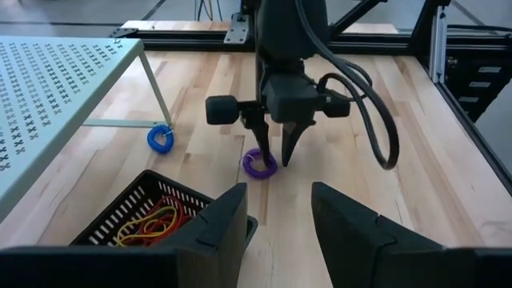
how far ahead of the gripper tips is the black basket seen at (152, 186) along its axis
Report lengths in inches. Depth-wise, along the approach, the black basket lies in front of the fingers by 7.1 inches.
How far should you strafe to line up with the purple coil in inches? For the fingers to line up with the purple coil, the hand should shift 0.7 inches left.
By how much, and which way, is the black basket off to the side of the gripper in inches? Lining my fingers up with the black basket takes a sideways move of 5.5 inches left.
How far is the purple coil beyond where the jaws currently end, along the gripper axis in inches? In the gripper's forward direction, the gap from the tips to the purple coil measures 10.5 inches.
